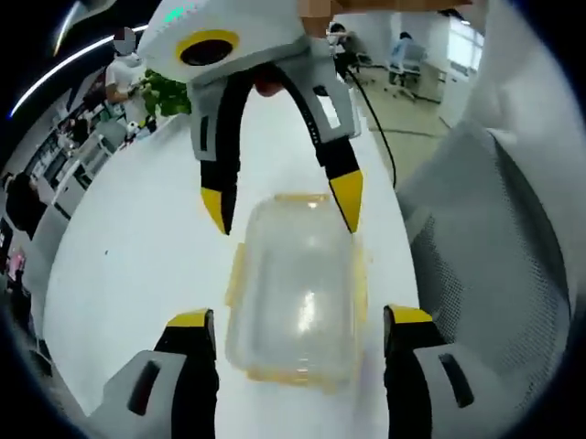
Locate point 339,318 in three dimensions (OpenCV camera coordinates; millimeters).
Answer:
(47, 112, 199)

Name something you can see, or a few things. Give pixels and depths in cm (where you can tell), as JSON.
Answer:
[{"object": "clear plastic container", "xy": [293, 292]}, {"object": "plant", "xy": [168, 91], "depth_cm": 41.8}, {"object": "black cable", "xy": [384, 136]}, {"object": "white table", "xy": [137, 266], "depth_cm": 25.4}, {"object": "grey mesh chair", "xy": [494, 257]}]

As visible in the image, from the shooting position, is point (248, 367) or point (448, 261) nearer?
point (248, 367)

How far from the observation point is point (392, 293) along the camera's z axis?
0.681 feet

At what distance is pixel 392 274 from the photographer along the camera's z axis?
22.1 cm

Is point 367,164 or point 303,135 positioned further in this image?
point 303,135

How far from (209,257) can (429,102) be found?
13.107 feet

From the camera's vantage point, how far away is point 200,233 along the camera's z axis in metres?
0.283

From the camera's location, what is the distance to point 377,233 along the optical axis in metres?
0.257

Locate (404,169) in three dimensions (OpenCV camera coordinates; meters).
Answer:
(0.923, -0.442, 1.470)

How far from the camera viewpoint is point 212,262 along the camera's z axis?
253mm

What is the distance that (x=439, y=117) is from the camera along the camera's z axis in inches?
82.81

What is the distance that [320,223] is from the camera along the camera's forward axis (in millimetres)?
275

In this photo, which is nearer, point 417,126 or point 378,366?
point 378,366

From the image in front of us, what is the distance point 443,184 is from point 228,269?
1.067 feet

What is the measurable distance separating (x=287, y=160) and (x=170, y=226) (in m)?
0.254

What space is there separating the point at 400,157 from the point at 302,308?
1785 millimetres

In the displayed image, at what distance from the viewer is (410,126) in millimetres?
1891
